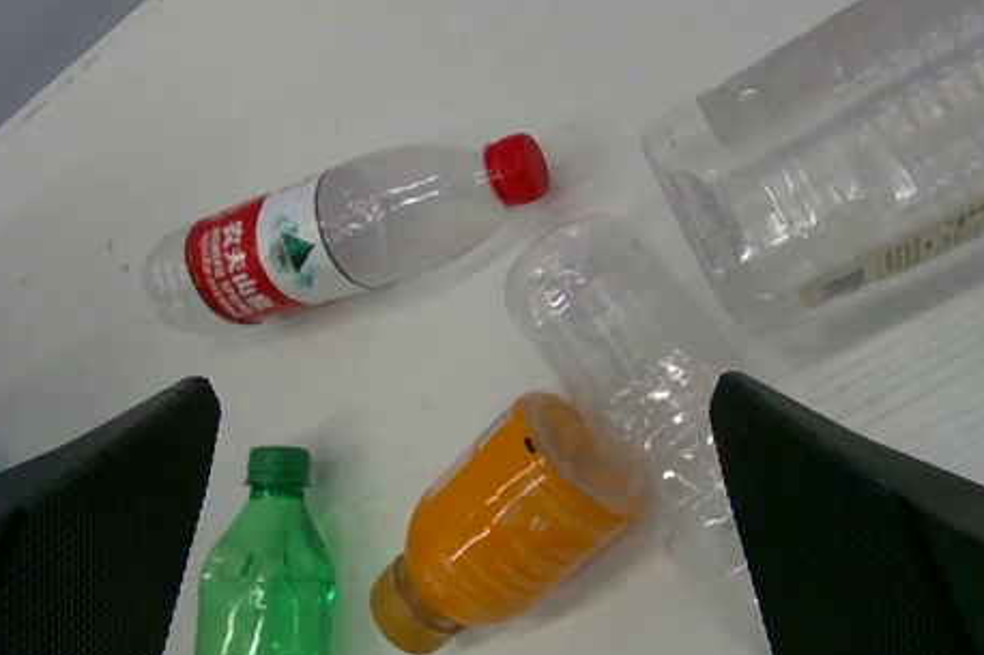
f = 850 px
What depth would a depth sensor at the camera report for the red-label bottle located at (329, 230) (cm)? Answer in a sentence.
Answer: The distance between the lens and the red-label bottle located at (329, 230) is 39.8 cm.
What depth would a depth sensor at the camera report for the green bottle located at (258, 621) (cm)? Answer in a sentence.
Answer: The distance between the lens and the green bottle located at (258, 621) is 37.3 cm.
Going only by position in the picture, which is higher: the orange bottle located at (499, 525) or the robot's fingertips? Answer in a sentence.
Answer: In the picture, the robot's fingertips appear higher than the orange bottle located at (499, 525).
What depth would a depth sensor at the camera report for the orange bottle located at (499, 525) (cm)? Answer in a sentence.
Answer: The distance between the lens and the orange bottle located at (499, 525) is 31.2 cm.
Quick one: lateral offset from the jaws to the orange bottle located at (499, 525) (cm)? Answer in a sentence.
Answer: The side offset from the fingertips to the orange bottle located at (499, 525) works out to 1.1 cm right.
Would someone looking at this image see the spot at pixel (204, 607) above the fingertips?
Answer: No.
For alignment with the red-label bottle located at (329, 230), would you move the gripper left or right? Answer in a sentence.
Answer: Compared with the jaws, the red-label bottle located at (329, 230) is off to the left.
